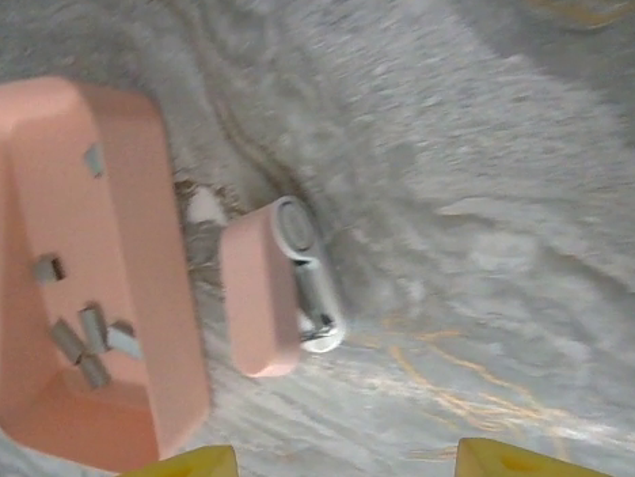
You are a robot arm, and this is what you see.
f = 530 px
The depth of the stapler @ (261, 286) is 19 cm.
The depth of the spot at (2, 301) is 30 cm.
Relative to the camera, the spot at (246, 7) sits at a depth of 22 cm.
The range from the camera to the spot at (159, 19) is 24 cm.
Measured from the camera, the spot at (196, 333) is 26 cm away.
